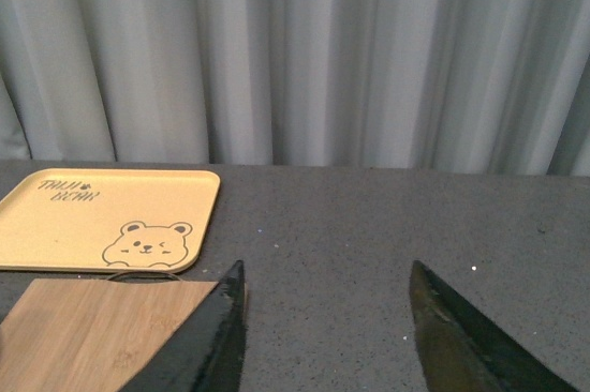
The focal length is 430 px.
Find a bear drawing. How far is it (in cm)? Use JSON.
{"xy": [144, 245], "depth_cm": 54.3}
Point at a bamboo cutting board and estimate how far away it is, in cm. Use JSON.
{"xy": [74, 338], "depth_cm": 40.6}
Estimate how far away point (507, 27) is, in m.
0.602
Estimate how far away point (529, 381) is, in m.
0.064
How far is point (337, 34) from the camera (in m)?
0.630
